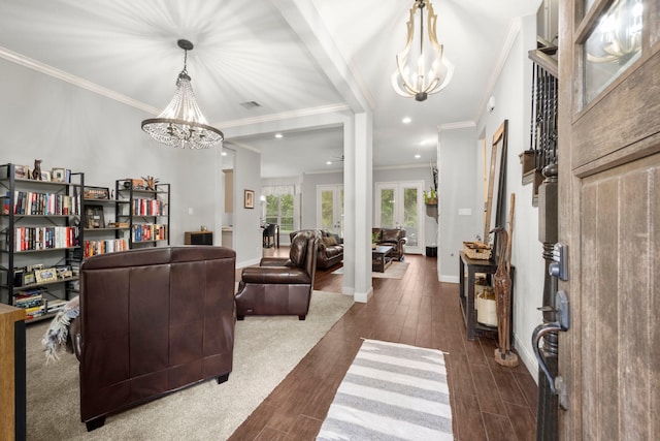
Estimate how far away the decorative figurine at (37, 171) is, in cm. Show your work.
Edge pixels: (37, 159), (36, 180)
Real span ≈ 21.6 cm
Apparent span = sqrt((37 - 36)^2 + (180 - 159)^2) = 21 px
Focal length ≈ 280 px
Distance from the camera = focal length * real span / apparent span = 280 * 21.6 / 21 = 288.0 cm
